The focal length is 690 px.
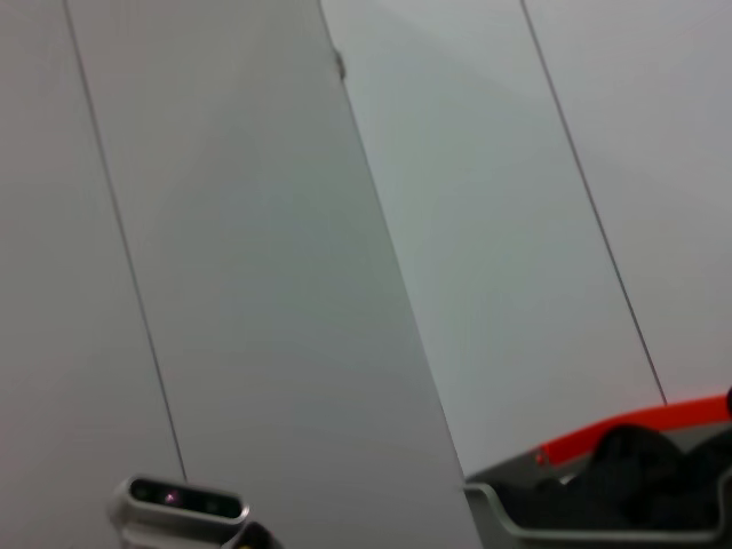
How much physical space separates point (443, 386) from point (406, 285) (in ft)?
0.528

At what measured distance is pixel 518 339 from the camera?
860 mm

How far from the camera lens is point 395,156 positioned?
1.036m

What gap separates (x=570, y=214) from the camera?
76.9 centimetres

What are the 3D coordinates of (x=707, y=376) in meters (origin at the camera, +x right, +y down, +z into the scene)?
(0.314, 0.095, 0.657)

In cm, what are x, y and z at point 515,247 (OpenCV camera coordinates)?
(17.3, -3.5, 84.6)

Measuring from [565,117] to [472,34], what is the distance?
18.5 centimetres

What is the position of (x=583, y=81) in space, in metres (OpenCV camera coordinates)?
(0.221, -0.204, 0.733)

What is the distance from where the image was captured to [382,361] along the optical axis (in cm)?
99.8

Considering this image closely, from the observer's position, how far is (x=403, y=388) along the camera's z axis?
1000mm

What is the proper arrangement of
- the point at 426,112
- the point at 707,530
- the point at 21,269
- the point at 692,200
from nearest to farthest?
the point at 707,530, the point at 692,200, the point at 21,269, the point at 426,112

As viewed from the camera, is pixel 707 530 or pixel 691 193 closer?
pixel 707 530

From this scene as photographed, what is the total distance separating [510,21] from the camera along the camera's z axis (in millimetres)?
809

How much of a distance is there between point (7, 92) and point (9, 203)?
0.148 meters

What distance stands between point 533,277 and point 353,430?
1.066ft

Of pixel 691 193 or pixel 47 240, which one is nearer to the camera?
pixel 691 193

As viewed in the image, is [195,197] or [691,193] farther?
[195,197]

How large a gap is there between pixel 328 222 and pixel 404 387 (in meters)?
0.267

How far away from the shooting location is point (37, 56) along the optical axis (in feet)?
2.944

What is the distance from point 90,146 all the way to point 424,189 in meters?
0.446

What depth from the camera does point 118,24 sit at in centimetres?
96.6

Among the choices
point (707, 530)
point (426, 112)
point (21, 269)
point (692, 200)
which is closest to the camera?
point (707, 530)

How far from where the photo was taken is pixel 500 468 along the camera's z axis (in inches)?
24.99
